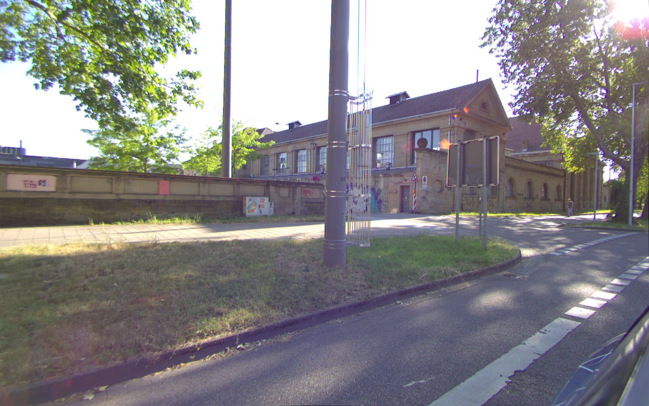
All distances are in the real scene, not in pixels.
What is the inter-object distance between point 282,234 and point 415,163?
71.6 ft

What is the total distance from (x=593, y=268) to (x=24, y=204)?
49.7 ft

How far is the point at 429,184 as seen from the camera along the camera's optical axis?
24.1 meters

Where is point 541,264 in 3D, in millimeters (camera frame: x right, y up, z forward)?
(5097, -1451, 7736)

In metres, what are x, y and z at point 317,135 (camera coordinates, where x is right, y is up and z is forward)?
(-0.29, 7.11, 38.81)

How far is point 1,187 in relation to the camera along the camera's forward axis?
9.83 m

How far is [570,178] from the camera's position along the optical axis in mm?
45143

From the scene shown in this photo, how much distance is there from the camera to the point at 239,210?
14.7m

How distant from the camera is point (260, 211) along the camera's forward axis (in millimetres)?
14885

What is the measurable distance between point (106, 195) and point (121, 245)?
5.31 meters

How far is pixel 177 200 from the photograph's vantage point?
1298cm

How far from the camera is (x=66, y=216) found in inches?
424

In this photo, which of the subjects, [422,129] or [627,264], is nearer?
[627,264]

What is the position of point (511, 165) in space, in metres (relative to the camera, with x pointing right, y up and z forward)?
(18.85, 3.22, 33.06)

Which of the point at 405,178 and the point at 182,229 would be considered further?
the point at 405,178

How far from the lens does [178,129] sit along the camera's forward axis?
67.6 feet

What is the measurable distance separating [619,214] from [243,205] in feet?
87.3

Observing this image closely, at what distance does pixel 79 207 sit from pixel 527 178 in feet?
128

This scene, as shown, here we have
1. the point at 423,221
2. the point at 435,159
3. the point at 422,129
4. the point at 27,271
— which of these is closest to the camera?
the point at 27,271

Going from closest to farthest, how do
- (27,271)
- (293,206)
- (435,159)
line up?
(27,271) → (293,206) → (435,159)

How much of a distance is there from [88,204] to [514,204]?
35384mm

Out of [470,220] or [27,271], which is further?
[470,220]

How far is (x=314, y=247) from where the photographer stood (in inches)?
317
